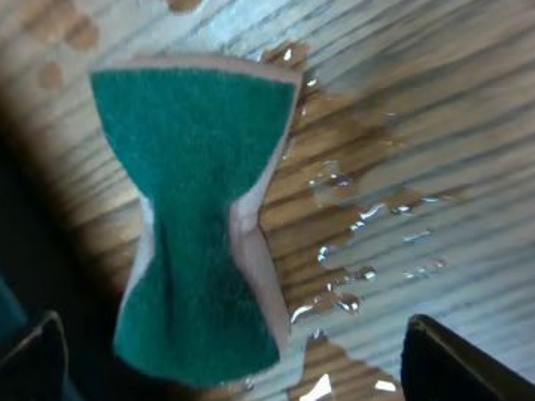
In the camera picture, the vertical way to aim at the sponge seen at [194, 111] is up.
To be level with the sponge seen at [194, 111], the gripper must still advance 1.8 inches.
